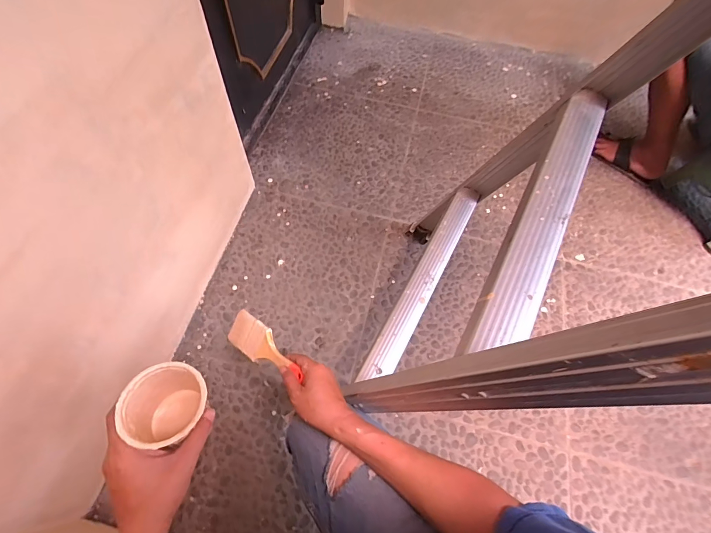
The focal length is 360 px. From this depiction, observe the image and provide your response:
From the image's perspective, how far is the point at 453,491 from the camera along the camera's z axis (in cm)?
41.7

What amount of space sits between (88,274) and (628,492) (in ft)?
3.582

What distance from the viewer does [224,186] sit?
88.2cm

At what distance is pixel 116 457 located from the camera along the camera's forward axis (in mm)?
363

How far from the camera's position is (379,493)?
47.6 cm

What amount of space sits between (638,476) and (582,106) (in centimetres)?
77.1

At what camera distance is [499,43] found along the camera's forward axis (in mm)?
1445

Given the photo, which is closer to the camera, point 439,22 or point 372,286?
point 372,286

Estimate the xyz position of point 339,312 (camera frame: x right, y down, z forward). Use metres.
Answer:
(-0.040, 0.114, 0.897)

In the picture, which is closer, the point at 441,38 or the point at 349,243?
the point at 349,243

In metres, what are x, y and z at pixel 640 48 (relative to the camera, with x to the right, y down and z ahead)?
(0.334, -0.255, 0.422)

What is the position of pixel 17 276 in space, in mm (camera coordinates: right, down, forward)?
(-417, 12, 444)

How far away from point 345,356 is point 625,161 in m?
1.108

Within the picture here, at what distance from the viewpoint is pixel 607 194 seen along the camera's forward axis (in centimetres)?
114.6

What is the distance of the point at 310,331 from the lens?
872mm

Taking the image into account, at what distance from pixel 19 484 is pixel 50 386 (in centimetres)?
13.3

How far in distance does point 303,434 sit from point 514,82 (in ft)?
4.638

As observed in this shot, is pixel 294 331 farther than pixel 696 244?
No

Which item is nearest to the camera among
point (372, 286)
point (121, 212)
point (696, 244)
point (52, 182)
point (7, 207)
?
point (7, 207)

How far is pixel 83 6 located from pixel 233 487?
0.808 meters

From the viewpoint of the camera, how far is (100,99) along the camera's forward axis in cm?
48.9

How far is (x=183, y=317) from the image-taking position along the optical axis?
2.716 ft

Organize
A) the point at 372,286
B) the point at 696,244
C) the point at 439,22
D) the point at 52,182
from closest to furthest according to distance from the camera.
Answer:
the point at 52,182
the point at 372,286
the point at 696,244
the point at 439,22
